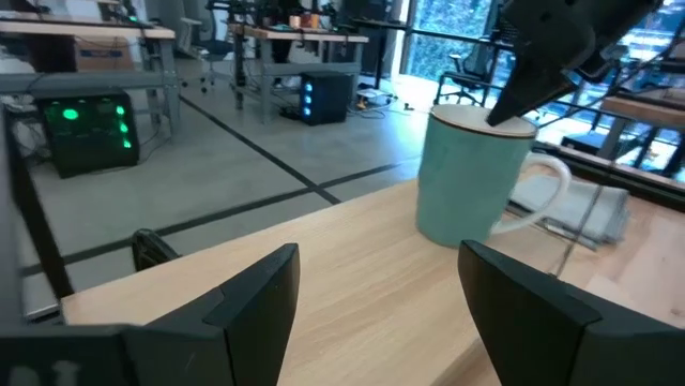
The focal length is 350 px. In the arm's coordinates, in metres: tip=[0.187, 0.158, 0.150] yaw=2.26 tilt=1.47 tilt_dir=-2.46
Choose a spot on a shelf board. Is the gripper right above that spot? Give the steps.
Shelf board: pixel (353, 247)
Going straight down, the gripper lands: below the picture
Offset right in the picture ≈ 0.012 m
Offset up in the picture ≈ 0.182 m
Picture right, in the arm's axes = (cos(yaw), sin(yaw)) = (cos(2.26), sin(2.26)) = (-0.636, 0.772)
Picture up, in the arm's axes = (-sin(yaw), cos(yaw)) = (-0.772, -0.636)
Move = offset right * picture right + offset up * picture up = 0.012 * (-0.636, 0.772) + 0.182 * (-0.772, -0.636) = (-0.148, -0.106) m
Target = tip + move = (0.187, 0.158) + (-0.148, -0.106) = (0.039, 0.052) m
Length of the move = sqrt((-0.148)^2 + (-0.106)^2) = 0.182 m
Lined up (within 0.02 m)? 0.182 >= 0.02, so no
